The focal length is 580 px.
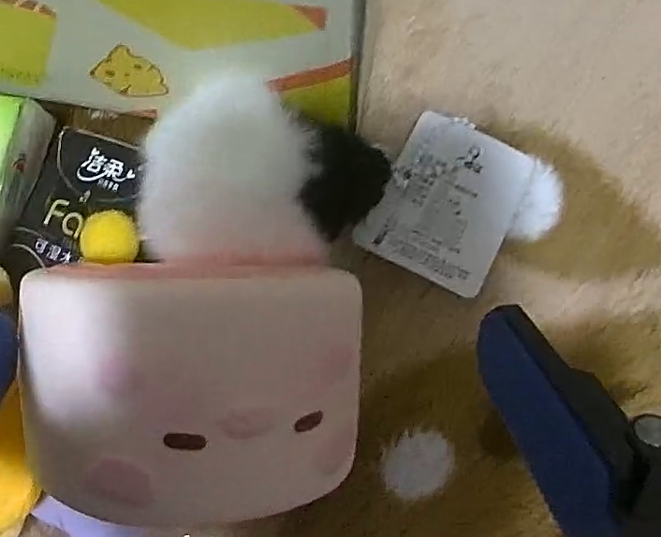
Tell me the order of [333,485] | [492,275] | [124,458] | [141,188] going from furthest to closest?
[492,275] → [141,188] → [333,485] → [124,458]

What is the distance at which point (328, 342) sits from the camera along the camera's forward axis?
0.117 m

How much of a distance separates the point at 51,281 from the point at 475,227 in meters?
0.117

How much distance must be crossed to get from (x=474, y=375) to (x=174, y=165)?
3.97 inches

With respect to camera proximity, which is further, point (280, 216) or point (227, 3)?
point (280, 216)

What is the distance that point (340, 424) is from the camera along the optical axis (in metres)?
0.121

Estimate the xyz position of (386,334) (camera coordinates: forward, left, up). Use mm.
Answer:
(165, -16, -19)

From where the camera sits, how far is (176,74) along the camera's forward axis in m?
0.142

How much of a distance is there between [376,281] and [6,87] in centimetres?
14.0

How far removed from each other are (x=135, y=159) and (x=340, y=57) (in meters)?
0.070

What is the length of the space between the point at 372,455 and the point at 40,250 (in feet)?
0.364

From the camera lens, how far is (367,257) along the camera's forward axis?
0.169 meters

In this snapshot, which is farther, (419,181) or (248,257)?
(419,181)

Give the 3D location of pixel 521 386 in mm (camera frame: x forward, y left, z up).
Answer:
(100, -35, -22)

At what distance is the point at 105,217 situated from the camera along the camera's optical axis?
14.1 centimetres

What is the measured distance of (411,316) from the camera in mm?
166

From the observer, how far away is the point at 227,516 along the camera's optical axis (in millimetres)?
107

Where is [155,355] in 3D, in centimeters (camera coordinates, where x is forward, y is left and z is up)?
(10.0, 3.1, -1.6)

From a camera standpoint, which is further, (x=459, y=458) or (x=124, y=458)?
(x=459, y=458)

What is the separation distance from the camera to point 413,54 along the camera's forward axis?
0.184 metres

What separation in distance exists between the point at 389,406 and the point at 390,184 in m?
0.065

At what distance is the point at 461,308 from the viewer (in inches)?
6.53

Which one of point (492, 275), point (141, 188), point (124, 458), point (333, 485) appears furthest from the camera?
point (492, 275)
